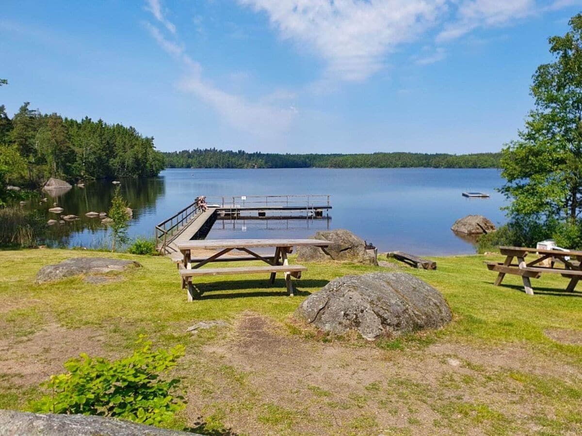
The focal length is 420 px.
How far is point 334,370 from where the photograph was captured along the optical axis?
538cm

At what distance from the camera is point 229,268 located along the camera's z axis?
8.73 metres

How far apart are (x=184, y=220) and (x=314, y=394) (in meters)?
31.2

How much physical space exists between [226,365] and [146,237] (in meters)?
24.7

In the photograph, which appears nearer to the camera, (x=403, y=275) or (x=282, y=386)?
(x=282, y=386)

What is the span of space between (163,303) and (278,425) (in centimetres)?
484

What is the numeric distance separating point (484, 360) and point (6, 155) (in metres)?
28.6

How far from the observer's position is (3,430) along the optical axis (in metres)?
2.07

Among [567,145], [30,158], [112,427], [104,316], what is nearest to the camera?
[112,427]

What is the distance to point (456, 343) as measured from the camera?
6.39 metres

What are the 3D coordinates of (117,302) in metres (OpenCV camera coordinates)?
(-3.45, 1.69, 8.28)

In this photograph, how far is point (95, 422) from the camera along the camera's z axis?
2.23 m

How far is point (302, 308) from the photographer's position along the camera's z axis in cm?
711

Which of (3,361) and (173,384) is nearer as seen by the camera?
(173,384)

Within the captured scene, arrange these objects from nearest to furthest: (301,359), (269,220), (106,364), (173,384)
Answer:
(106,364) < (173,384) < (301,359) < (269,220)

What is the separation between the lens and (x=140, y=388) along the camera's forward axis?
9.54 ft

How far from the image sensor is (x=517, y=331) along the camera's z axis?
7.00m

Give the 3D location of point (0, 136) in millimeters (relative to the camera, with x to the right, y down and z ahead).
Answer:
(-21190, -5930, 30344)

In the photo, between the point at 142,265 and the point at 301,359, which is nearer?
the point at 301,359

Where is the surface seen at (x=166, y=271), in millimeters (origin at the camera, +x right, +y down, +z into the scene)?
(-3486, 1482, 11602)

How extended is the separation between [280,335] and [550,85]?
975 inches

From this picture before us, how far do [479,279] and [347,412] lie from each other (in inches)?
360

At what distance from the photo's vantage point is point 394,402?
4.60 m
